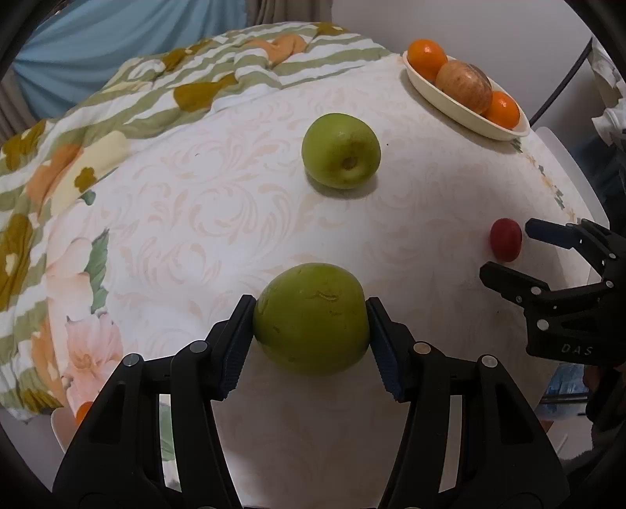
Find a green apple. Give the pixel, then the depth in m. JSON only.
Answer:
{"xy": [310, 317], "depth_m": 0.086}

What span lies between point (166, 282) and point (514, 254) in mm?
254

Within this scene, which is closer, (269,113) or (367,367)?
(367,367)

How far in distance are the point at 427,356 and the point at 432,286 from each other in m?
0.09

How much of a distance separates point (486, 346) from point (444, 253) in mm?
77

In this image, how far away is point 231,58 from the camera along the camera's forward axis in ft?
1.88

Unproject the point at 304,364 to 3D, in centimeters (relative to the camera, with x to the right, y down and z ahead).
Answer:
(-0.3, 4.8, 8.5)

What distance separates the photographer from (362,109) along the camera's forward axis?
21.7cm

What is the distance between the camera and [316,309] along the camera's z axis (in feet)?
0.29

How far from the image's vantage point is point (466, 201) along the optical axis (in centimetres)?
17.4

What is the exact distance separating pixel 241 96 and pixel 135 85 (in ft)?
1.79

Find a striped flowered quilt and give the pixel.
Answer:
[117,117]

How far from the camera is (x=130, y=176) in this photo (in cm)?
17.5

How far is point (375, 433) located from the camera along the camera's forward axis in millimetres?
104

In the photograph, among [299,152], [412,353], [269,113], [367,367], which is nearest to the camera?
[412,353]

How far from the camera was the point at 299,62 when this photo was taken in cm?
61.3

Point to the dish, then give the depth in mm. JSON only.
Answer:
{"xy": [465, 117], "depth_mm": 193}

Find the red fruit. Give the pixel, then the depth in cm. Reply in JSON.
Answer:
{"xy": [505, 240], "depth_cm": 13.9}

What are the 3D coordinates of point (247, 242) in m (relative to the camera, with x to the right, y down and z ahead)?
(-0.041, 0.002, 0.153)

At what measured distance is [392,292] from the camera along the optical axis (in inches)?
5.58

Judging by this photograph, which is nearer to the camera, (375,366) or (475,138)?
(375,366)
